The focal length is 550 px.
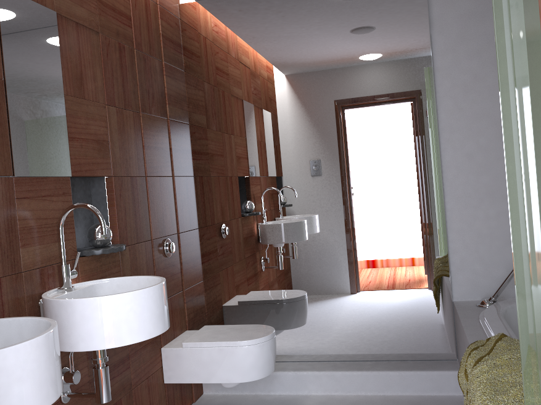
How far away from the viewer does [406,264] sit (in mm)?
3043

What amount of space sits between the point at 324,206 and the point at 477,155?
0.87m

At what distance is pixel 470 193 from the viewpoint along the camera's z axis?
296 centimetres

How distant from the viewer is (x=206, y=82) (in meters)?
3.28

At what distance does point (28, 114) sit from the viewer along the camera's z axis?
1896 mm

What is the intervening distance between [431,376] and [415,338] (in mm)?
234

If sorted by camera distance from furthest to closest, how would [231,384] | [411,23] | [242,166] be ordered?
[242,166] > [411,23] > [231,384]

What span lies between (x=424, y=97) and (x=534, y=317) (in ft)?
6.38

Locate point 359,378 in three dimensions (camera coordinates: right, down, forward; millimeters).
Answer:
(485, 953, 2974)

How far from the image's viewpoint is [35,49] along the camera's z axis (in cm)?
196

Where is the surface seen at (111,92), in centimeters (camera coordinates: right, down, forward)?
(-72, -50, 247)

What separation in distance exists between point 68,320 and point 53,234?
0.40 metres

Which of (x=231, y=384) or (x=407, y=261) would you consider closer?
(x=231, y=384)

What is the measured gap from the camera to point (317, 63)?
311 centimetres

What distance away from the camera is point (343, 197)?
10.2ft

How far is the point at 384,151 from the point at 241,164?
832mm

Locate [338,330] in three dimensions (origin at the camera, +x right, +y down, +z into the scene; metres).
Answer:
(0.39, 0.73, 3.15)

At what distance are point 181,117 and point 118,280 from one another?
1342 mm

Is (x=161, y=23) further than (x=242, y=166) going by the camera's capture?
No

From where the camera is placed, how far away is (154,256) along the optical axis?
2.74m

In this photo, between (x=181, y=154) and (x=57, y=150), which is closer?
(x=57, y=150)

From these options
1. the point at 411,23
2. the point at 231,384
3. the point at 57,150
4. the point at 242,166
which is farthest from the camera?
the point at 242,166

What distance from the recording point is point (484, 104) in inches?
115
